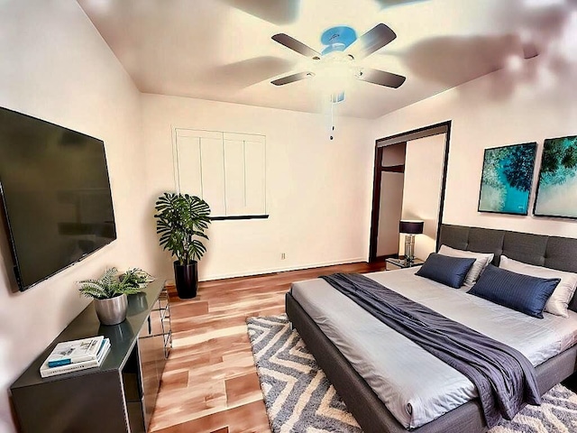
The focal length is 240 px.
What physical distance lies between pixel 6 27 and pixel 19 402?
1644mm

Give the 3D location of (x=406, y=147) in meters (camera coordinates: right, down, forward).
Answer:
(2.34, -1.37, 4.80)

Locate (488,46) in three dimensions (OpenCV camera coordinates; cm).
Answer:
(171, -146, 207)

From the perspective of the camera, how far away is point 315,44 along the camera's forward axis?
6.80ft

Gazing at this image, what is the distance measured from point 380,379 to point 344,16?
2.34 meters

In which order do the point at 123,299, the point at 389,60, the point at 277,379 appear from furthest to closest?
the point at 389,60 → the point at 277,379 → the point at 123,299

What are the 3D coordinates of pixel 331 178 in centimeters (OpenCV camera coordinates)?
(78, -70, 439)

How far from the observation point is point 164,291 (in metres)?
2.27

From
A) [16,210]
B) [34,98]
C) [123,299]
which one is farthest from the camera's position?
[123,299]

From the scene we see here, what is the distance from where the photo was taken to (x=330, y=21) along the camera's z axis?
70.0 inches

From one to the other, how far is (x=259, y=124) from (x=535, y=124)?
322 centimetres

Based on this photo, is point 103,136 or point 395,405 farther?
point 103,136

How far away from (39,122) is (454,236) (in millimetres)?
3760

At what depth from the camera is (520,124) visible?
2.36 m

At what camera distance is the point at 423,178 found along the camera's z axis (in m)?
4.38

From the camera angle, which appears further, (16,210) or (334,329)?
(334,329)

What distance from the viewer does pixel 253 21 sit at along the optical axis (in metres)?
1.80

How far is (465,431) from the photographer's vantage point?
1225mm

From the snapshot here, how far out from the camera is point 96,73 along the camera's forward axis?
1.92 m

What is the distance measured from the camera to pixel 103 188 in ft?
6.13

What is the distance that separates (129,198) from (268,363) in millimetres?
2188

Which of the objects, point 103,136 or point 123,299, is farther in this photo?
point 103,136

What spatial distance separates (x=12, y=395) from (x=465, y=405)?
2.09m
